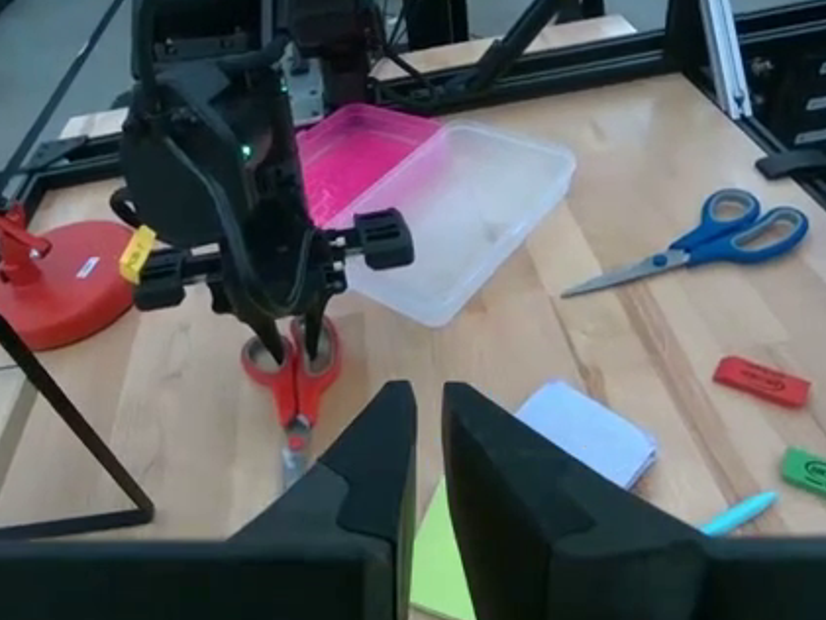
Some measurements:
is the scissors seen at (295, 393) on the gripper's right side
nope

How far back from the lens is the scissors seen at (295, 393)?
430 mm.

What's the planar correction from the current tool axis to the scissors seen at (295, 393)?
Left: 63 mm, down: 149 mm.

